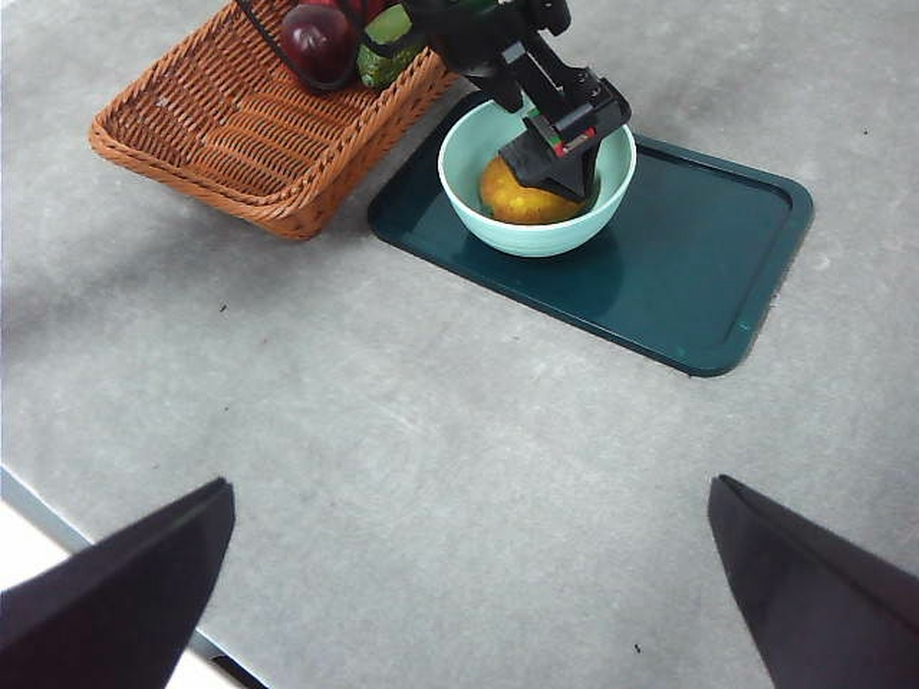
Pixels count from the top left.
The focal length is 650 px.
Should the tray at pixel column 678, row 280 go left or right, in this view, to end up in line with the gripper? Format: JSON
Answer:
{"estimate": "left"}
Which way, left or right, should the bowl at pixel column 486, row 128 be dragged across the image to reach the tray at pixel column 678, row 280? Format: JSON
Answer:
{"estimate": "right"}
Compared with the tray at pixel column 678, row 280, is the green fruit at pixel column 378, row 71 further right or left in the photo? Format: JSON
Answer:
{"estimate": "left"}
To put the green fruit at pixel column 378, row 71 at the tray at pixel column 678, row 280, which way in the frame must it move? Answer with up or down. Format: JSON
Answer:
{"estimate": "down"}
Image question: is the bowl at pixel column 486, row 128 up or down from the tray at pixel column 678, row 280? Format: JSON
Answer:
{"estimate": "up"}
